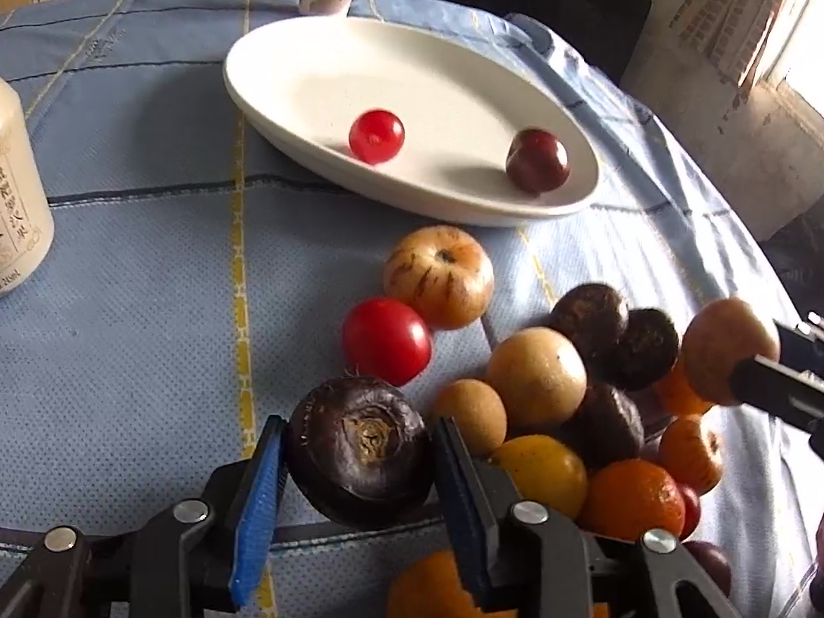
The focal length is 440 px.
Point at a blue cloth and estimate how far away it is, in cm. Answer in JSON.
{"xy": [83, 399], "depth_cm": 13.6}
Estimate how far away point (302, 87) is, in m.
0.274
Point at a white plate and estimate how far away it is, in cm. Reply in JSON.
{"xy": [299, 77], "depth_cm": 27.7}
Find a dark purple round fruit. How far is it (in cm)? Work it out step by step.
Location: (355, 441)
Opposite edges: (287, 464), (426, 442)
Size in the image = sqrt((426 - 287)^2 + (464 - 442)^2) = 141 px
True size: about 3.6 cm
Depth = focal length * true size / size in the image = 440 * 3.6 / 141 = 11.2 cm
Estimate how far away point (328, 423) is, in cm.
11.0
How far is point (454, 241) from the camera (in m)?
0.177
